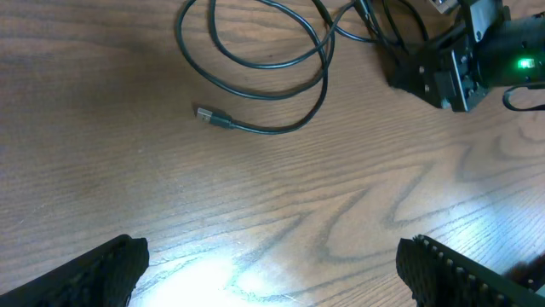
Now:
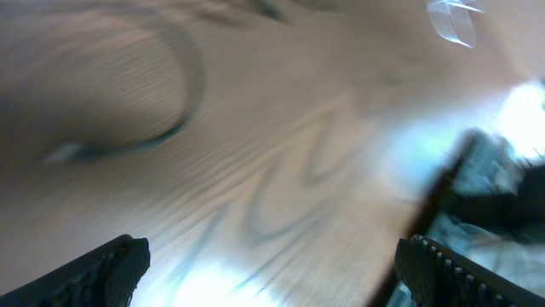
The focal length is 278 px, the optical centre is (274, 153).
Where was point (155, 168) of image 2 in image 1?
[263, 155]
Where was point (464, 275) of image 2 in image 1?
on the gripper
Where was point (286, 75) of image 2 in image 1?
[401, 112]
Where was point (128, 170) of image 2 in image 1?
[241, 149]
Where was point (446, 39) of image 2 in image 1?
out of view
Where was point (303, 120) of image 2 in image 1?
[402, 161]
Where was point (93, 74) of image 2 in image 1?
[243, 54]
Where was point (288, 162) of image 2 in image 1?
[375, 195]
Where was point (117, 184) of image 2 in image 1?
[229, 157]
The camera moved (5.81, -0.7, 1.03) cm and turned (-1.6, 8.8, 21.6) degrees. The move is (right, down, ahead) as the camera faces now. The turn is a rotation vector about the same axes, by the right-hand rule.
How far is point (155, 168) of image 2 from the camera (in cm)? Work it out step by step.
In image 1: (263, 155)
Lens distortion: small
Corrected for the turn = (263, 155) rotated by (1.6, -8.8, -21.6) degrees = (221, 159)
Parallax in x = 221 - 155 = 66 px
Pixels from centre = 221 - 274 = -53 px
Depth = (focal length × move right - pixels from centre × move ahead) / parallax = (278 × 5.81 - (-53) × 1.03) / 66 = (1615.18 - (-54.59)) / 66 = 1669.77 / 66 = 25.3 cm
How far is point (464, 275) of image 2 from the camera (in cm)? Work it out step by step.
In image 1: it moves with the camera, so can't triangulate
Depth ≈ 6.9 cm
